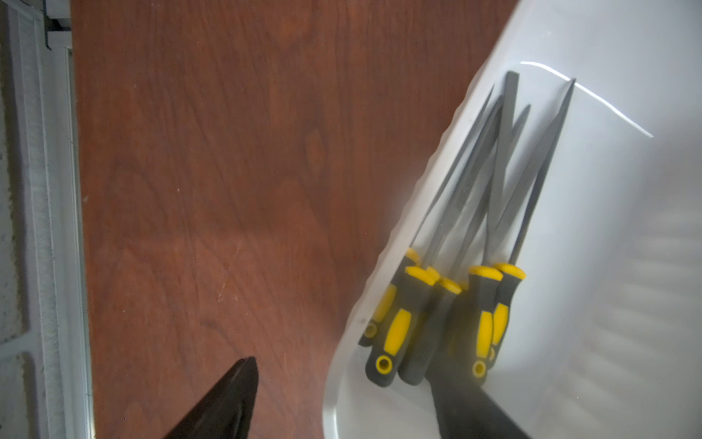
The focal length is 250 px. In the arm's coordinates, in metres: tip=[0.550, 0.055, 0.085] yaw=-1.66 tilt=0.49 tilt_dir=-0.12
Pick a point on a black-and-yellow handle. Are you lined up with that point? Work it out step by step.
Black-and-yellow handle: at (391, 340)
Where the gripper would land: (346, 304)
Offset right in the picture ≈ 0.025 m
Offset up in the picture ≈ -0.013 m
Picture right, in the arm's axes = (cos(yaw), sin(yaw)) = (cos(-1.66), sin(-1.66)) = (-0.089, -0.996)
Picture up, in the arm's axes = (-sin(yaw), cos(yaw)) = (0.996, -0.089)
Move = offset right × picture right + offset up × picture up = 0.025 × (-0.089, -0.996) + (-0.013) × (0.996, -0.089) = (-0.015, -0.024) m
Goal = tip + move = (0.550, 0.055) + (-0.015, -0.024) = (0.535, 0.031) m
Length of the move = √((-0.015)² + (-0.024)²) = 0.028 m
Lined up (within 0.02 m)? 0.028 ≥ 0.02, so no
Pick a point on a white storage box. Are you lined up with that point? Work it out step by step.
White storage box: at (598, 369)
Where the gripper would land: (346, 304)
Offset right in the picture ≈ 0.166 m
Offset up in the picture ≈ -0.040 m
Picture right, in the arm's axes = (cos(yaw), sin(yaw)) = (cos(-1.66), sin(-1.66)) = (-0.089, -0.996)
Picture up, in the arm's axes = (-sin(yaw), cos(yaw)) = (0.996, -0.089)
Move = offset right × picture right + offset up × picture up = 0.166 × (-0.089, -0.996) + (-0.040) × (0.996, -0.089) = (-0.055, -0.162) m
Goal = tip + move = (0.550, 0.055) + (-0.055, -0.162) = (0.495, -0.107) m
Length of the move = √((-0.055)² + (-0.162)²) = 0.171 m
Lined up (within 0.02 m)? 0.171 ≥ 0.02, so no
